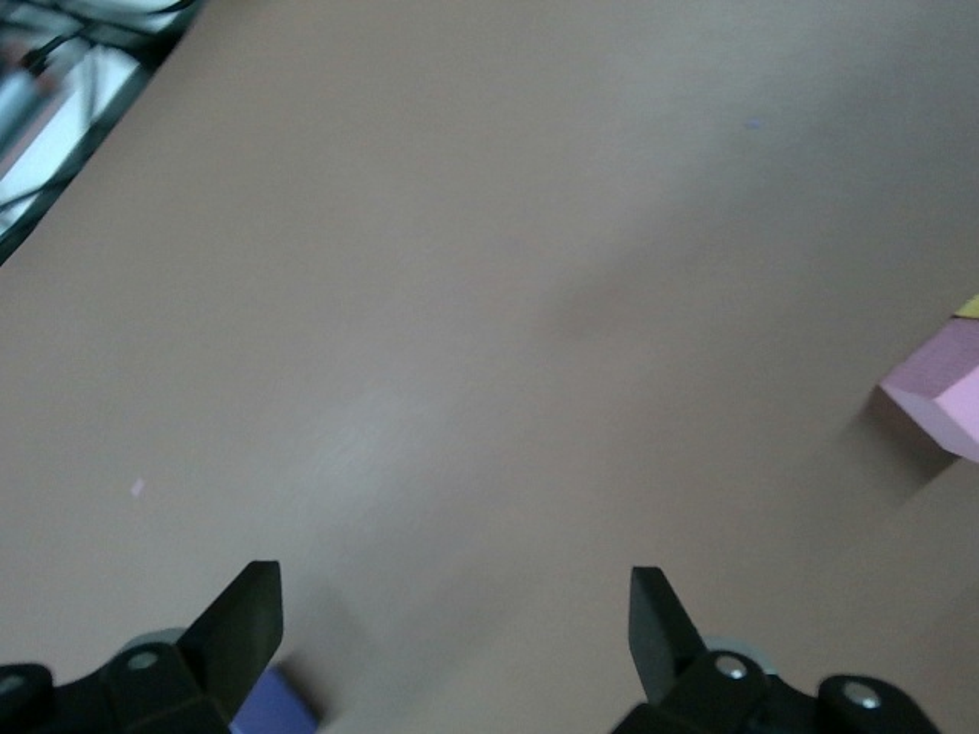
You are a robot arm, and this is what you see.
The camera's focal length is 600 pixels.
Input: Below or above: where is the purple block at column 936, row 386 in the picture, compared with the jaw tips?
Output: Above.
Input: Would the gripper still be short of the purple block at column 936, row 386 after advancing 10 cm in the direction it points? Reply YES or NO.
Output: YES.
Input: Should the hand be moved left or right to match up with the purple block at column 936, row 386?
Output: Right.
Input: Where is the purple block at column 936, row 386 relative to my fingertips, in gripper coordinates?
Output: Right by 25.9 cm, up by 4.0 cm, forward by 17.1 cm.
